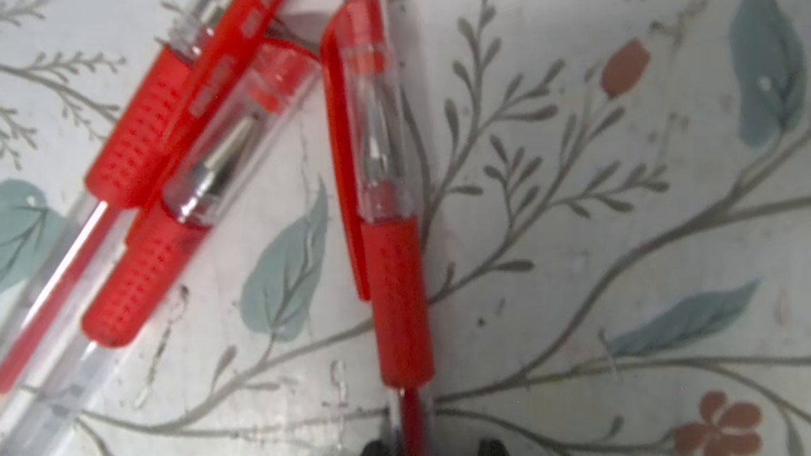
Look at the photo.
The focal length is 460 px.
Question: how long is the red grip located at (x=393, y=256)
Measure in cm.
Answer: Somewhere around 3.0 cm.

Question: How far away does the red grip located at (x=393, y=256) sit from the point where this was shot, in cm?
Answer: It's about 8.3 cm away.

Question: camera to the red pen located at (x=361, y=85) distance pls
Measure in cm.
Answer: About 8.1 cm from the camera.

